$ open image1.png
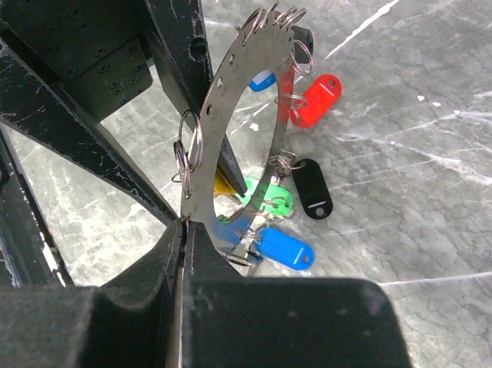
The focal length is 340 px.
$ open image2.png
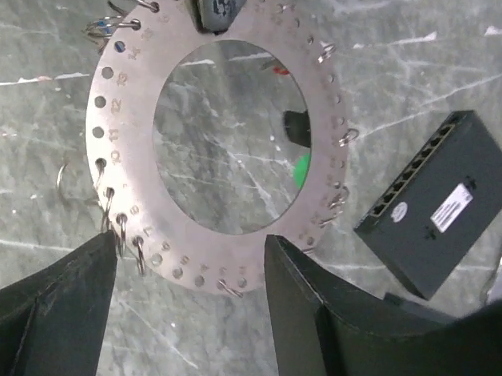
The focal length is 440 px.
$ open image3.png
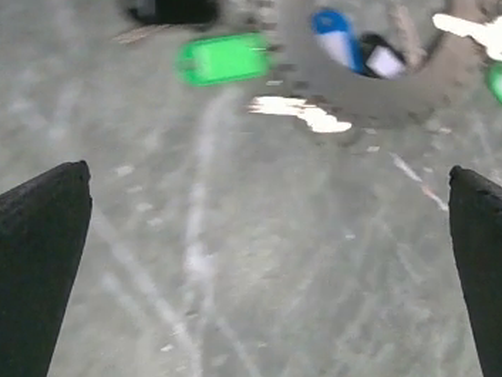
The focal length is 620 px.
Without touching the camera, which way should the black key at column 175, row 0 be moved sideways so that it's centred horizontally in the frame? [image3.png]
right
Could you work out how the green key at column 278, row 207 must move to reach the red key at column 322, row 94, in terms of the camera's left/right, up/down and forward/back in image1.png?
right 1.2 inches, up 3.4 inches, back 0.6 inches
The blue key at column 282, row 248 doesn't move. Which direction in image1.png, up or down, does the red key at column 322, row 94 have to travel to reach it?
down
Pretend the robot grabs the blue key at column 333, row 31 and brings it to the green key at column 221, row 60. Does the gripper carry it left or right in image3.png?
left
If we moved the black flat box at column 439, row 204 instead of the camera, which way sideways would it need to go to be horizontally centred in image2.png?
left
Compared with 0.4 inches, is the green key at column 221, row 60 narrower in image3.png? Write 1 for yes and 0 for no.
0
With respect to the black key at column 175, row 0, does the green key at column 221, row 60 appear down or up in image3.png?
down
